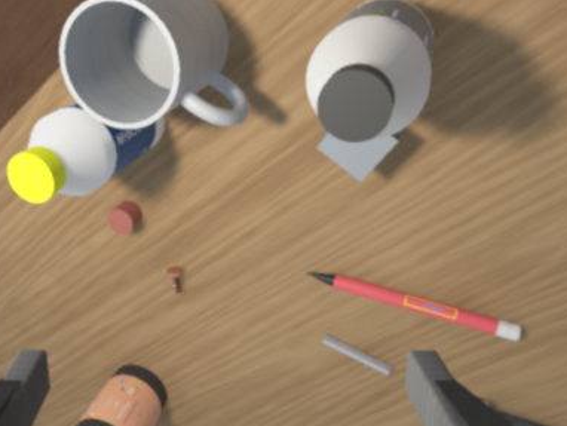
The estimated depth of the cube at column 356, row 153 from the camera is 0.363 m.
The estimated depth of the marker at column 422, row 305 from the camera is 0.426 m.
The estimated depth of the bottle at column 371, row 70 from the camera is 0.237 m.
